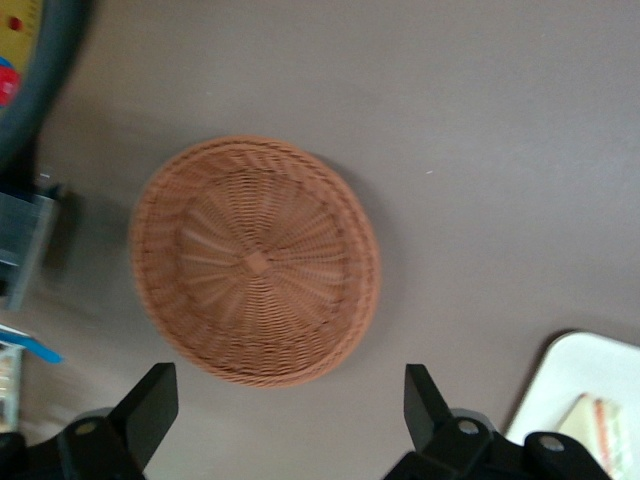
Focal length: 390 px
the sandwich @ (x=604, y=429) observed depth (cm): 45.3
the basket @ (x=254, y=261) observed depth (cm): 47.0
point (x=150, y=204) observed depth (cm): 44.0
point (x=408, y=187) observed depth (cm): 43.0
